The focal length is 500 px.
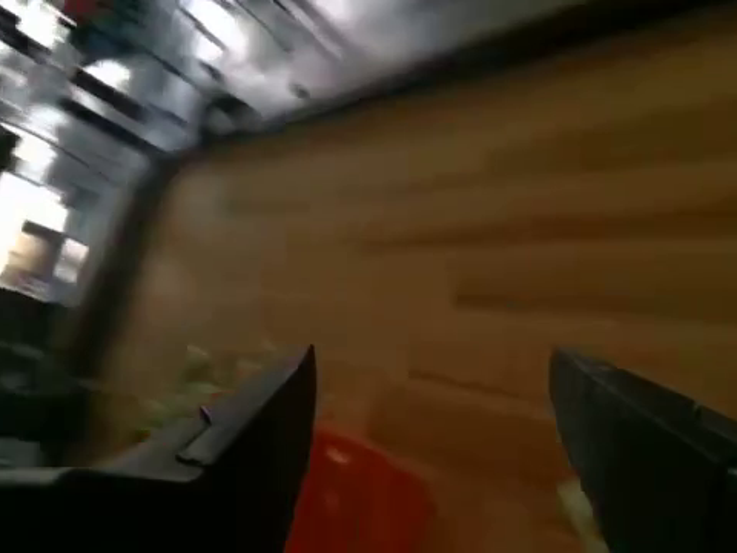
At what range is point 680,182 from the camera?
0.249 meters

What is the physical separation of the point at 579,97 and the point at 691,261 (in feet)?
0.434

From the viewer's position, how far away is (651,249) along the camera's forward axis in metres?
0.246

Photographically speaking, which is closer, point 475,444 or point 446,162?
point 475,444

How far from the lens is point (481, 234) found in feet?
1.050

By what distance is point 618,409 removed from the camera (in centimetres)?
7.7

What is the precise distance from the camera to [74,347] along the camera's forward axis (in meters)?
0.665

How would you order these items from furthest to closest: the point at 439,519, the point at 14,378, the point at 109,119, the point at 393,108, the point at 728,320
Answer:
1. the point at 109,119
2. the point at 14,378
3. the point at 393,108
4. the point at 439,519
5. the point at 728,320

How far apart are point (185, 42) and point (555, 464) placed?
321.7 cm

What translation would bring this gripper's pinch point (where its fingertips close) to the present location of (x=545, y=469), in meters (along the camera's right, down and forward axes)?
(0.072, 0.076, 0.133)

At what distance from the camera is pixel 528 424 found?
10.03 inches

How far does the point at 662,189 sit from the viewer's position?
25.3 cm

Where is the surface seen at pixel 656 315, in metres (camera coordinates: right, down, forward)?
(0.139, 0.019, 0.234)

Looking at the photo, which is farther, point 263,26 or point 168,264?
point 263,26

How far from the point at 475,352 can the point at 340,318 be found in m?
0.121

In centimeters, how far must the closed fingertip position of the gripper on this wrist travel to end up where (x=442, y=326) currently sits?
20.8

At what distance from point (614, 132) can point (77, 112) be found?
2.548 metres

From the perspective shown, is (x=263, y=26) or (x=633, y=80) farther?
(x=263, y=26)

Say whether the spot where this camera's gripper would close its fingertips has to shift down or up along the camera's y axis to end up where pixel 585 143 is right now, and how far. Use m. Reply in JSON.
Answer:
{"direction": "up", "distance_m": 0.099}

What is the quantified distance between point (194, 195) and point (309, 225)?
248 mm

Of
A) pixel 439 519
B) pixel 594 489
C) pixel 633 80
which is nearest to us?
pixel 594 489

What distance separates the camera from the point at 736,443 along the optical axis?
0.202ft

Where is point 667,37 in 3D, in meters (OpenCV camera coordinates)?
(0.176, -0.140, 0.284)

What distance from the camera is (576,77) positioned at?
31.5 centimetres

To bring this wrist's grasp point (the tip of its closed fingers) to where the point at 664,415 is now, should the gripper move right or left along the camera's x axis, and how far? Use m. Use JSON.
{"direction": "right", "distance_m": 0.027}

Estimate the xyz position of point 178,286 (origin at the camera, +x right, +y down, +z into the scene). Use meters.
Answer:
(-0.211, 0.011, 0.567)

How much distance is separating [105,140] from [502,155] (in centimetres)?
248.1
